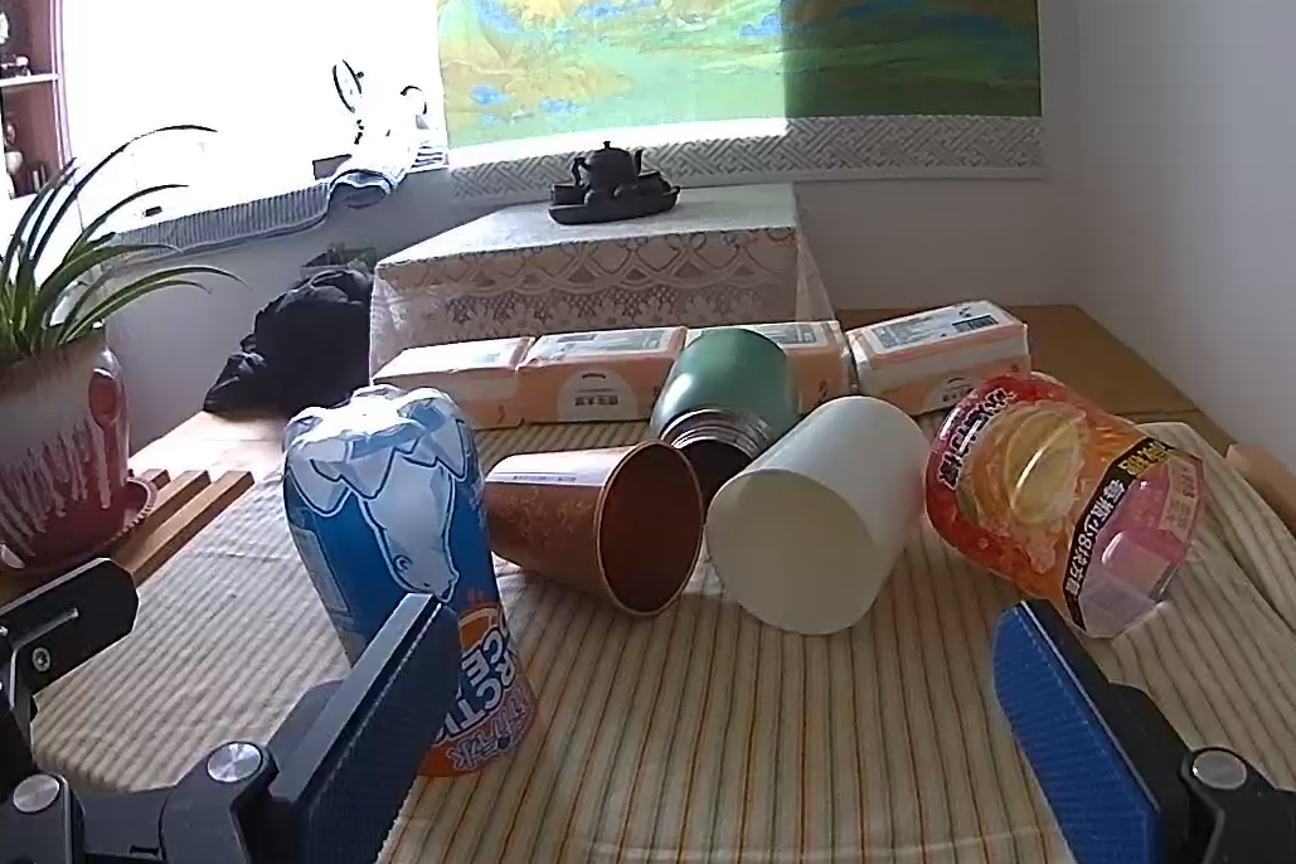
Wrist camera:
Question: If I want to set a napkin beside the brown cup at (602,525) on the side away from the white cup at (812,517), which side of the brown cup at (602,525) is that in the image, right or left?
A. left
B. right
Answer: A.

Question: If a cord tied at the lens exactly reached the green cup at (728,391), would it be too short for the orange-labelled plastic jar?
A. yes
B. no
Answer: B.

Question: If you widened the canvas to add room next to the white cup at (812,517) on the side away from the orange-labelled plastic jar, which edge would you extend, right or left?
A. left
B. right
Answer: A.

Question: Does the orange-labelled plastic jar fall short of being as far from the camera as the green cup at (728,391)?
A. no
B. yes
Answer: B.

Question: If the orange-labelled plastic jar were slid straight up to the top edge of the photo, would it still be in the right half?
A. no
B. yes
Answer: B.

